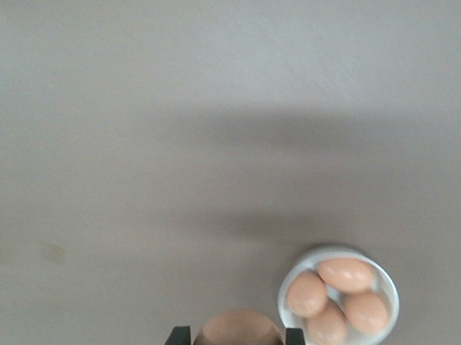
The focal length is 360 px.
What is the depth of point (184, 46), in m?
0.341
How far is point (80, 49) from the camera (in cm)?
34.9
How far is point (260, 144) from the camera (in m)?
0.366
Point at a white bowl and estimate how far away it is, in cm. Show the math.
Location: (357, 342)
Edge pixels: (292, 269), (385, 336)
Size in pixels = sqrt((385 - 292)^2 + (336 - 269)^2) = 115 px
True size ≈ 11.8 cm
Distance from the camera = focal length * true size / size in pixels = 360 * 11.8 / 115 = 36.9 cm
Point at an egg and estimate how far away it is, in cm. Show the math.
Location: (345, 274)
Edge pixels: (319, 275), (374, 275)
Size in pixels = 374 - 319 = 55 px
True size ≈ 5.5 cm
Distance from the camera = focal length * true size / size in pixels = 360 * 5.5 / 55 = 36.0 cm
